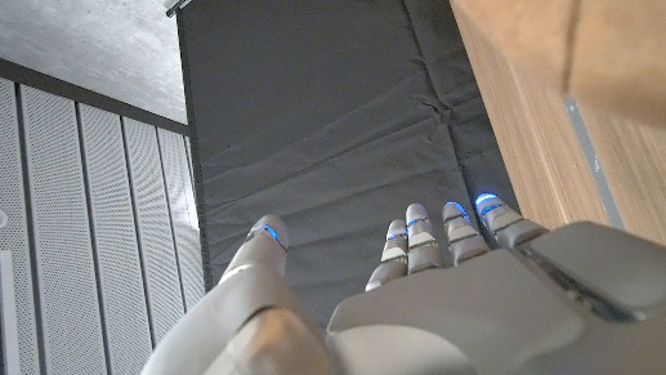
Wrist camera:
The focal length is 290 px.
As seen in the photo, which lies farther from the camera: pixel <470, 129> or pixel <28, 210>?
pixel <28, 210>
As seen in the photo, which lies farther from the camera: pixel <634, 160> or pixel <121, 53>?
pixel <121, 53>
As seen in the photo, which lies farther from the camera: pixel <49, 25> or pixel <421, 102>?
pixel <49, 25>
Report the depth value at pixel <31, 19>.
about 108.3 centimetres
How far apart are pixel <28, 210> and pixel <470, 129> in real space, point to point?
about 153.4 centimetres
